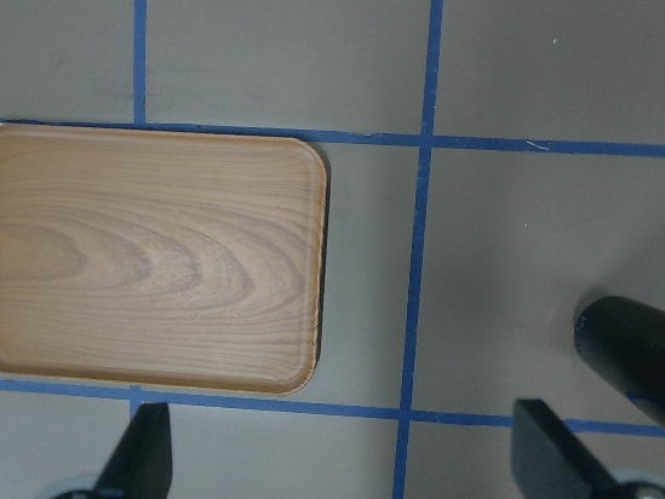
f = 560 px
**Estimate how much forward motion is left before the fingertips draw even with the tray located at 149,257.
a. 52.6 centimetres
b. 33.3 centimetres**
b. 33.3 centimetres

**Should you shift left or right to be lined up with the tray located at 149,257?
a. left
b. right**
a. left

